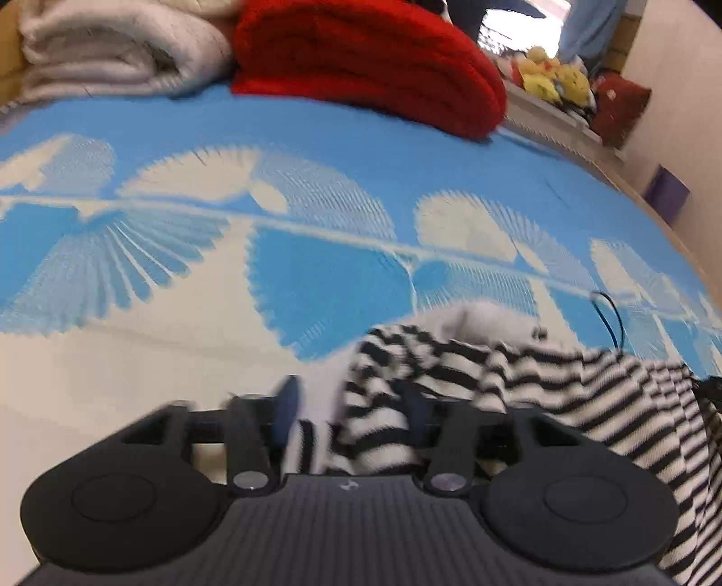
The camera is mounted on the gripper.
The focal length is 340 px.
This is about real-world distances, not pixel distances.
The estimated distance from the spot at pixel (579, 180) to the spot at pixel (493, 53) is 1.328m.
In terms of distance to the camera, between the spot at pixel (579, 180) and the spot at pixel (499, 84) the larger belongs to the spot at pixel (579, 180).
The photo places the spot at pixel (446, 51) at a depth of 0.473m.
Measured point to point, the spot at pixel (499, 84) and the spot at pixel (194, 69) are 0.597m apart.
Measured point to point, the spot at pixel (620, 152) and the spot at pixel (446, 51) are 1.250m apart.
